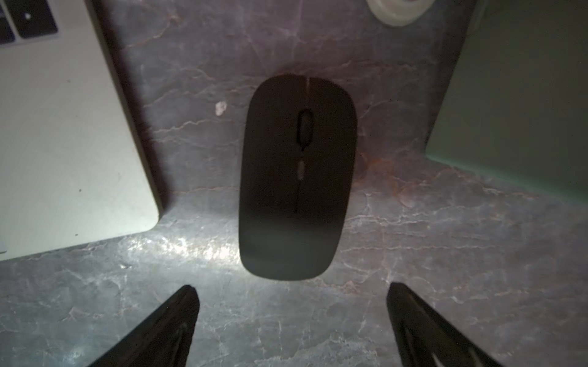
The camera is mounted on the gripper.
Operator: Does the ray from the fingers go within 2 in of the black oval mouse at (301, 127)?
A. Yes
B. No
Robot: B. No
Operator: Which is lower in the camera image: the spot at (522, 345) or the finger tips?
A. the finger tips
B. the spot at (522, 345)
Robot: B. the spot at (522, 345)
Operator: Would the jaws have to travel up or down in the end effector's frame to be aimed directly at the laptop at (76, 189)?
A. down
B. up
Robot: B. up
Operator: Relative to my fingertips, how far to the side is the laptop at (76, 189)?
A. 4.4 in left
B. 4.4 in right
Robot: A. 4.4 in left
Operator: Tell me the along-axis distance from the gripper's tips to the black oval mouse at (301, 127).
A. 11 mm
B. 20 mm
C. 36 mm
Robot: C. 36 mm
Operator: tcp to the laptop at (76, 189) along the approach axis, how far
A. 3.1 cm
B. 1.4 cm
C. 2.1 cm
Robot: A. 3.1 cm
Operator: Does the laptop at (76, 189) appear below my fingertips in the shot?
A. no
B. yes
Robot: A. no
